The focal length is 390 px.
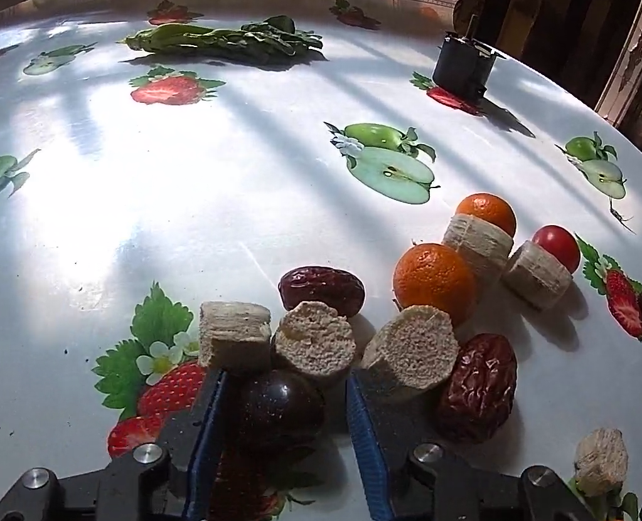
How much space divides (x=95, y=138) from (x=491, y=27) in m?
1.439

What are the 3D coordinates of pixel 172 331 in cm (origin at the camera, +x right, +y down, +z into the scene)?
(-5.5, 2.7, 13.5)

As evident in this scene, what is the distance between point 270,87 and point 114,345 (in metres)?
0.239

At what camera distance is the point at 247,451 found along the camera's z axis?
0.109 meters

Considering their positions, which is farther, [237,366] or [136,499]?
[237,366]

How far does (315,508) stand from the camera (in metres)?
0.103

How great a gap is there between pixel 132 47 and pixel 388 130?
25.8 centimetres

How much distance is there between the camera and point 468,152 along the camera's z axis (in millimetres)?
277

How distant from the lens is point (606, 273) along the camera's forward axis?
8.54 inches

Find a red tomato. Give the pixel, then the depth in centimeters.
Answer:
(557, 245), 18.2 centimeters

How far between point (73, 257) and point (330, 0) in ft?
1.814

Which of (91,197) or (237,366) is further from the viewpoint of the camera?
(91,197)

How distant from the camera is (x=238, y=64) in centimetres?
31.7

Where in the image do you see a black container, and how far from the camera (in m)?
(463, 66), 0.344 m

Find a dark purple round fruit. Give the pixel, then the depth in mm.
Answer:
(281, 408), 105 mm

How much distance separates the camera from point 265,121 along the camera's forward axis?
247 mm

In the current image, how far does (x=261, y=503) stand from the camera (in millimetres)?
101

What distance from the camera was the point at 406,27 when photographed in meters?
0.540

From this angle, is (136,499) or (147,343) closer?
(136,499)

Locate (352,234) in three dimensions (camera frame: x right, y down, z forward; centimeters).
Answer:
(1.5, -1.2, 18.7)
